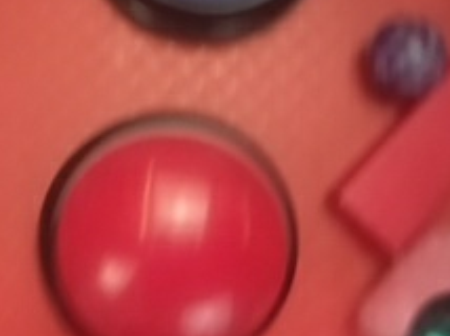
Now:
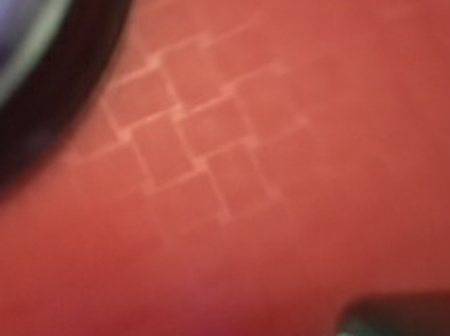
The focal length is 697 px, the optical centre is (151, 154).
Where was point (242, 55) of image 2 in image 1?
out of view
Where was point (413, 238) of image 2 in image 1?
out of view
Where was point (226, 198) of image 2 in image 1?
out of view
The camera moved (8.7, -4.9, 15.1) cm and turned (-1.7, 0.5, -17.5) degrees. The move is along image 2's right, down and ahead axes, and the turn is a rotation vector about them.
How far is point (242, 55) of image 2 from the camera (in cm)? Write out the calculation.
Same point in image 1: out of view, so can't triangulate
Depth ≈ 10.2 cm
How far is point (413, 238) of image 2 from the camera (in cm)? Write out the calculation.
Same point in image 1: out of view, so can't triangulate
Depth ≈ 10.3 cm
